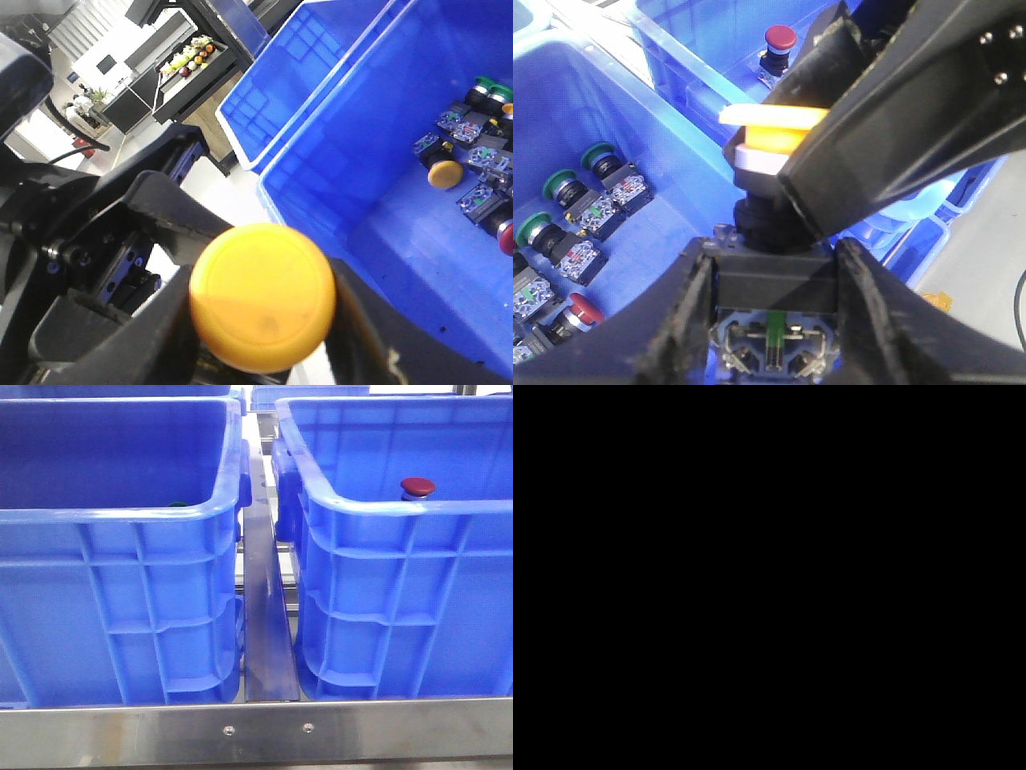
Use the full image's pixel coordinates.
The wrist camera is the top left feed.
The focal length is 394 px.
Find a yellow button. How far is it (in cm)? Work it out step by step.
Pixel: (263, 297)
Endpoints: (190, 313), (335, 283)
Apparent span = sqrt((335 - 190)**2 + (313 - 283)**2) = 148 px
Actual span ~ 3.6 cm
Depth = focal length * actual span / apparent span = 394 * 3.6 / 148 = 9.6 cm
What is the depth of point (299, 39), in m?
0.895
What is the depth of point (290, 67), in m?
0.914
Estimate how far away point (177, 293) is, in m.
0.094
